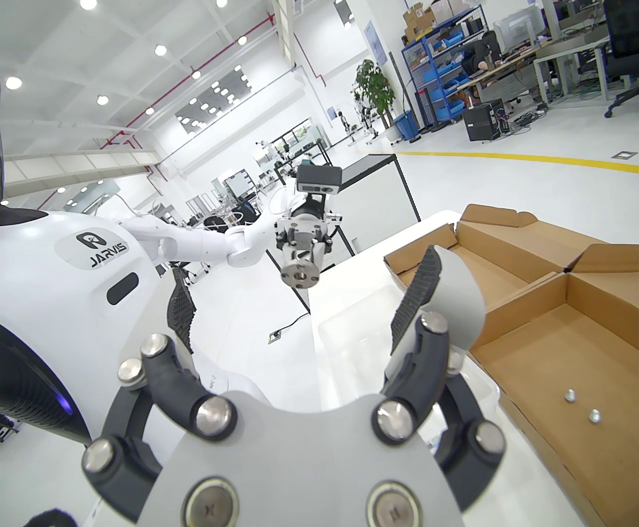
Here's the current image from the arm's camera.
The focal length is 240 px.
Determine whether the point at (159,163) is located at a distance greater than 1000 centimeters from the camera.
No.
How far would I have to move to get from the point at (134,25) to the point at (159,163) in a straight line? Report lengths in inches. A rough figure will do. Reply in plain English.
A string stretched from the point at (134,25) to the point at (159,163) would measure 131 inches.
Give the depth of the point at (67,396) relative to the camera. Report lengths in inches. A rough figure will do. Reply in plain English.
The point at (67,396) is at a depth of 11 inches.
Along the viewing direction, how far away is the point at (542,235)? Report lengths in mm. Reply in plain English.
In this image, the depth of the point at (542,235) is roughly 602 millimeters.
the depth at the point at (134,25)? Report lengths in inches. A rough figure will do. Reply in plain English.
The camera sees the point at (134,25) at a depth of 131 inches.
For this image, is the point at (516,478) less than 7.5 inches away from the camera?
No.
